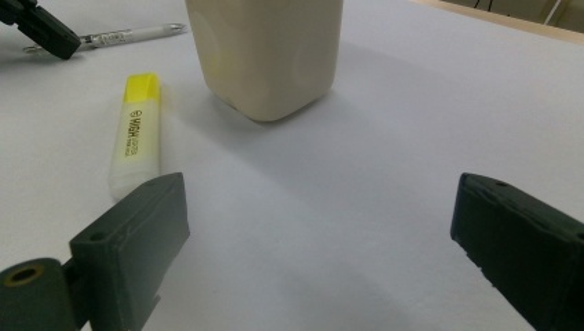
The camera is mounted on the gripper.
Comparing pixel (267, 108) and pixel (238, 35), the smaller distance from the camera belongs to pixel (238, 35).
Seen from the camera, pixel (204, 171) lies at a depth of 0.18 m.
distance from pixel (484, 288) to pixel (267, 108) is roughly 0.15 m
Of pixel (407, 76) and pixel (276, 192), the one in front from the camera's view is pixel (276, 192).
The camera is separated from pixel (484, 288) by 0.13 m.
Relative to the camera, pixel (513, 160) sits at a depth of 0.18 m.
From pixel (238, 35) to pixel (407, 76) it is 0.16 m.
